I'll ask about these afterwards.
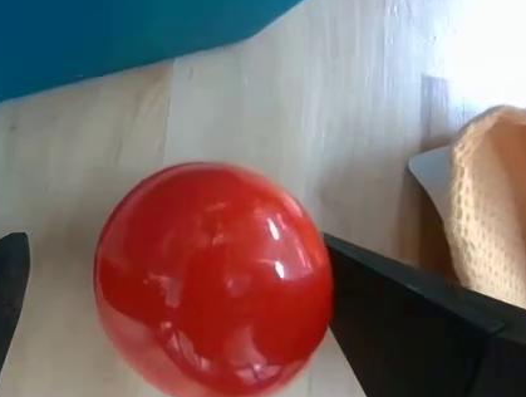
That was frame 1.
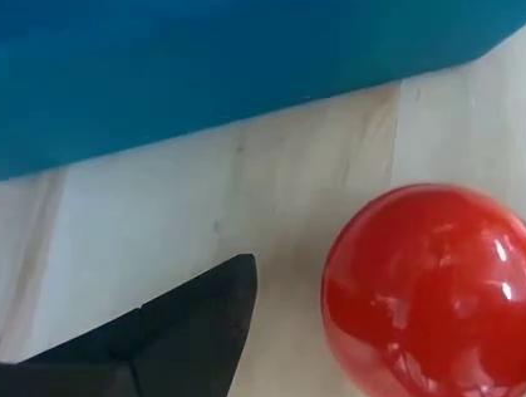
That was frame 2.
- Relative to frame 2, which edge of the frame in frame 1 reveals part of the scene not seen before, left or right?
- Right.
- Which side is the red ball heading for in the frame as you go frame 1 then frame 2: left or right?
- Right.
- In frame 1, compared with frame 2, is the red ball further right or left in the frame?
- Left.
